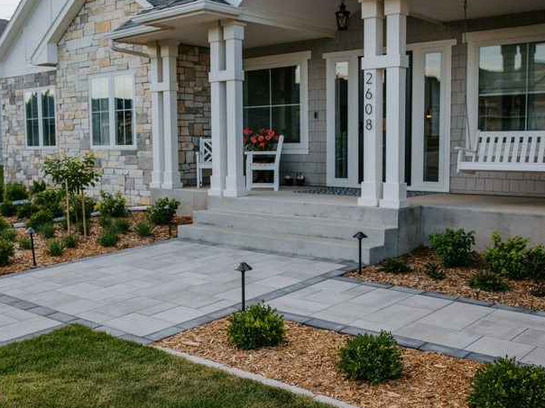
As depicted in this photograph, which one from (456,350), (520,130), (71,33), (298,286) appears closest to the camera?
(456,350)

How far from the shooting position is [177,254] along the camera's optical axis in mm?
7530

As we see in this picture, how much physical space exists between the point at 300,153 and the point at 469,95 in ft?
10.3

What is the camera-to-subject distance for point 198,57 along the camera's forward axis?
425 inches

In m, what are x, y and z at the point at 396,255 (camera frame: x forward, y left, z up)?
(7.13, -1.44, -0.60)

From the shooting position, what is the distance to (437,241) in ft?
21.6

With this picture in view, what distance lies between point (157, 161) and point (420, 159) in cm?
438

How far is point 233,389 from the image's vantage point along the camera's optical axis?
3.51 m

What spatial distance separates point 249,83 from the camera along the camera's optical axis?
37.6 feet

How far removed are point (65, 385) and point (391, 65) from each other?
16.6ft

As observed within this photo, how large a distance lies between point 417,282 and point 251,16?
4.65 meters

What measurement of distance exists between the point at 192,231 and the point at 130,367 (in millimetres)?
4677

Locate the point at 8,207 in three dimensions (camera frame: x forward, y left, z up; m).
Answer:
(10.57, 4.74, -0.06)

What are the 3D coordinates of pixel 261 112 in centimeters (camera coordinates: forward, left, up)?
(1136, 22, 173)

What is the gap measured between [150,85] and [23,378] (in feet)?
25.2

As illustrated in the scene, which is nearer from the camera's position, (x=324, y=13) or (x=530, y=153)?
(x=530, y=153)

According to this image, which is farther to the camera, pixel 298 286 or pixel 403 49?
pixel 403 49

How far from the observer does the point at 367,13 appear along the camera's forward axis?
23.3 feet

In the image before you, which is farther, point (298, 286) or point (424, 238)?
point (424, 238)

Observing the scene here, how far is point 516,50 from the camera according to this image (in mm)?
8467

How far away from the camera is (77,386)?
11.5 ft

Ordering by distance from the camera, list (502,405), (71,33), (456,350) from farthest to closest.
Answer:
(71,33) > (456,350) > (502,405)

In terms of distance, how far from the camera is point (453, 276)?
6188 mm
